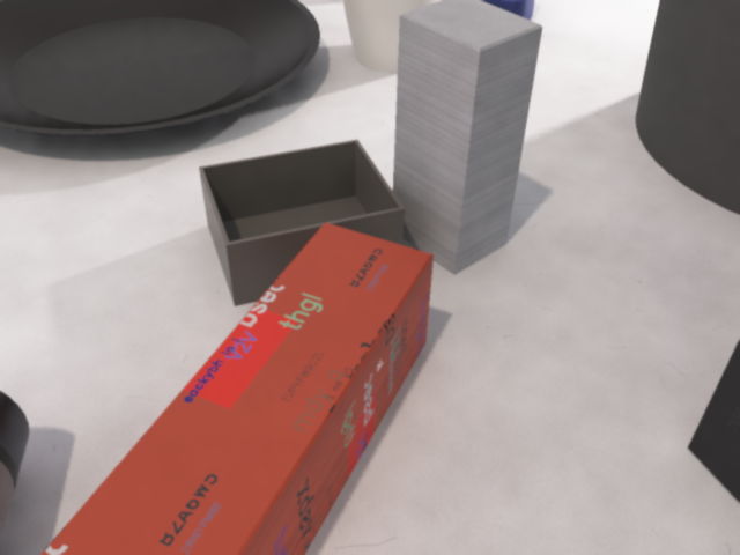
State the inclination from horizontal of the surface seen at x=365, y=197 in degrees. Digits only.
90
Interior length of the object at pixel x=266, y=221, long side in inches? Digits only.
2.5
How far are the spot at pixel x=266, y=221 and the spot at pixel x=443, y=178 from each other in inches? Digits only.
3.3
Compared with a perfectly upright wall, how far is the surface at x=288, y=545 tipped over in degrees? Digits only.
0
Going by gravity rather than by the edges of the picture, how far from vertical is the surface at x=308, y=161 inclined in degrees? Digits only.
0
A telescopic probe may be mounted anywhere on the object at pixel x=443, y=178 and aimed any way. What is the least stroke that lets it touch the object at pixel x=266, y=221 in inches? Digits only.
0.2
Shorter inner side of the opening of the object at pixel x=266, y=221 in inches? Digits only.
2.0
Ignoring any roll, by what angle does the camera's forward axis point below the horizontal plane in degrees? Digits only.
41
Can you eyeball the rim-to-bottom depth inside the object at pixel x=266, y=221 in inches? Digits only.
1.1
